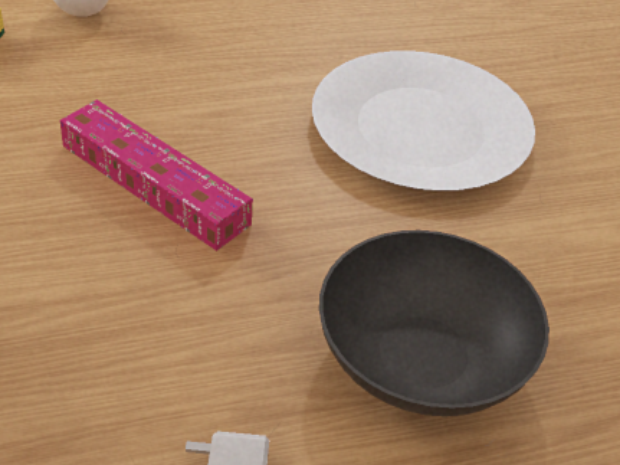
| camera-to-point at (456,380) distance | 74.9 cm |
| sensor-to-bowl @ (433,321) distance | 79.0 cm |
| nearer of the point at (400,22) and the point at (475,150) | the point at (475,150) |
| farther target (the point at (330,333), the point at (514,197)) | the point at (514,197) |
